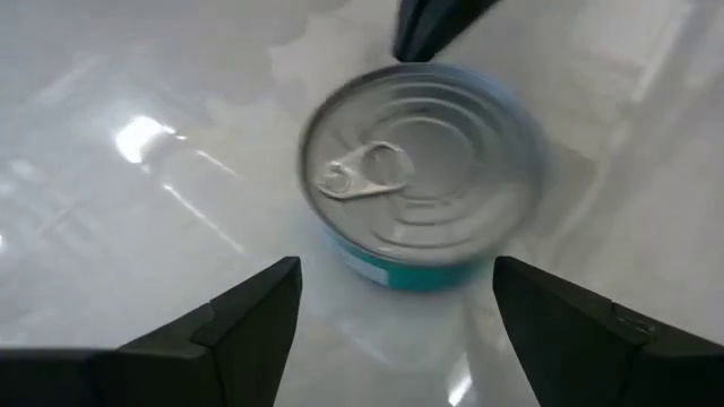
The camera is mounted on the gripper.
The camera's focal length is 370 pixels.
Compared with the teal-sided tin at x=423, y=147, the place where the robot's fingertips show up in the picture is lower.
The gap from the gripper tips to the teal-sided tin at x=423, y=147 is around 46 mm.
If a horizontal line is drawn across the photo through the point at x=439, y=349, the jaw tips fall above it.
